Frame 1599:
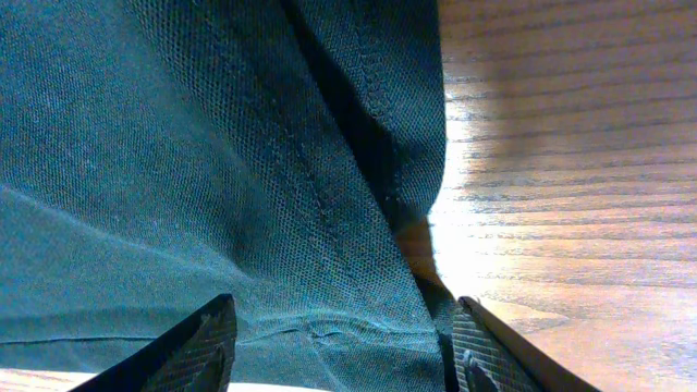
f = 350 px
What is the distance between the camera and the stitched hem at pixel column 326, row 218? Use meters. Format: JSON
{"estimate_m": 0.099}
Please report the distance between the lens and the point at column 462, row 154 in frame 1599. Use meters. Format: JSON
{"estimate_m": 0.102}
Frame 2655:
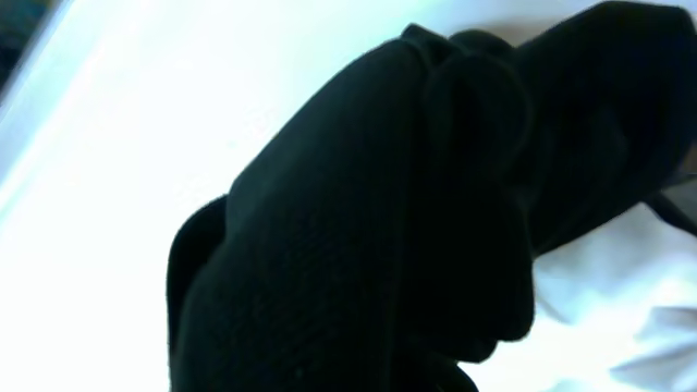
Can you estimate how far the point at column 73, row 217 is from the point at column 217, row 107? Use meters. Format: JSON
{"estimate_m": 0.123}
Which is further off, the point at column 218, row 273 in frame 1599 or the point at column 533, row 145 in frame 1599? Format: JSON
{"estimate": "point at column 218, row 273 in frame 1599"}
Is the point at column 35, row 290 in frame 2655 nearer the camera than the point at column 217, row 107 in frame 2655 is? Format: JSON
{"estimate": false}
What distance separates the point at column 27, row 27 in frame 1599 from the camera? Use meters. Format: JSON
{"estimate_m": 0.095}
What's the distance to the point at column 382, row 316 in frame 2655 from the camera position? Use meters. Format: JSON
{"estimate_m": 0.065}
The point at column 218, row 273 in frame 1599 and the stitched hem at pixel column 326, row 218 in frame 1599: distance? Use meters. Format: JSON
{"estimate_m": 0.059}
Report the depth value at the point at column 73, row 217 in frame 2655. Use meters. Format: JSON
{"estimate_m": 0.218}
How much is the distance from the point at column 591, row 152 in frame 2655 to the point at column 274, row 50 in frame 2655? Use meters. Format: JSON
{"estimate_m": 0.143}
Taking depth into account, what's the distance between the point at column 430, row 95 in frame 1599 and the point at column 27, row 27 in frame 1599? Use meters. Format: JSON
{"estimate_m": 0.110}
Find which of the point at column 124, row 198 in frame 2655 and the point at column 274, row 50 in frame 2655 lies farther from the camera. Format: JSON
{"estimate": "point at column 124, row 198 in frame 2655"}
